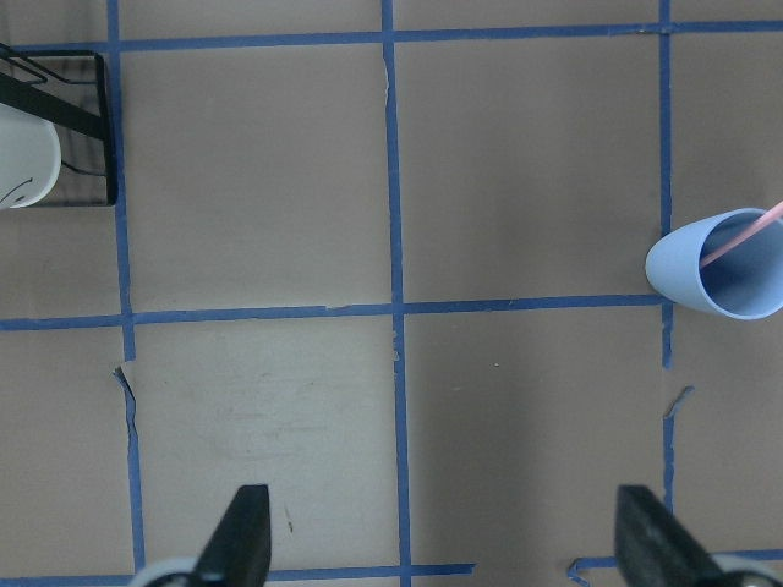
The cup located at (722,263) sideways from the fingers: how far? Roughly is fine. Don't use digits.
right twenty-six centimetres
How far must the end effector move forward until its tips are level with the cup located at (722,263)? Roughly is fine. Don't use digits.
thirty-three centimetres
